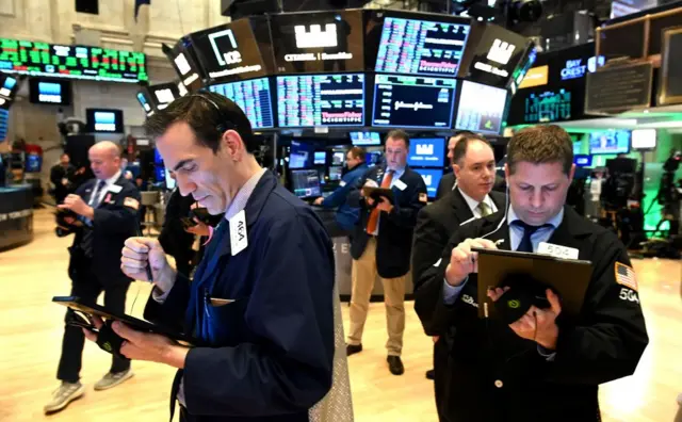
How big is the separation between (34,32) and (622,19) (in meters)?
16.6

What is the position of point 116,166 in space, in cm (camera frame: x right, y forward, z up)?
(-168, 364, 33)

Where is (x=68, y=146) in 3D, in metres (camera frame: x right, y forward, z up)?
(-7.68, 13.73, 1.82)

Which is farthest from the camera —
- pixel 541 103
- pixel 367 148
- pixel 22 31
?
pixel 22 31

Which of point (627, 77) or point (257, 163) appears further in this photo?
point (627, 77)

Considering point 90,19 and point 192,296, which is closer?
point 192,296

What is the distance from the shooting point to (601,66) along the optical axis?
920 centimetres

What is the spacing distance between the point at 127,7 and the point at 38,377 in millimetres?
16154

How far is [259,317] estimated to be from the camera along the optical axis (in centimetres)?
103

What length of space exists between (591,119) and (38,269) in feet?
39.2

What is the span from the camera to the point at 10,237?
364 inches

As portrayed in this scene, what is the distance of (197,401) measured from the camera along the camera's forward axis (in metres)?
1.05

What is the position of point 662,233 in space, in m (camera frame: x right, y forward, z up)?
(6.72, 10.18, -0.48)

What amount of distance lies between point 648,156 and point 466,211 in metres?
13.4

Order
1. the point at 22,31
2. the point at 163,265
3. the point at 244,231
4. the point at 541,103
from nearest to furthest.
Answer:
the point at 244,231
the point at 163,265
the point at 541,103
the point at 22,31

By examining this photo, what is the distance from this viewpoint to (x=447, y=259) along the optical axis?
5.67 feet

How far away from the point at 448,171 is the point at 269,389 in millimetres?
5565

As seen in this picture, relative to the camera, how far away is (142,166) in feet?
42.3

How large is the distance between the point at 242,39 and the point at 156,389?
404 cm

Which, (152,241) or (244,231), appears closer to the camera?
(244,231)

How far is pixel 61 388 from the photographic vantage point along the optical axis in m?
3.48

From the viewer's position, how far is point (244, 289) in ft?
3.68

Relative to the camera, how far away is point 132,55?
16672 mm
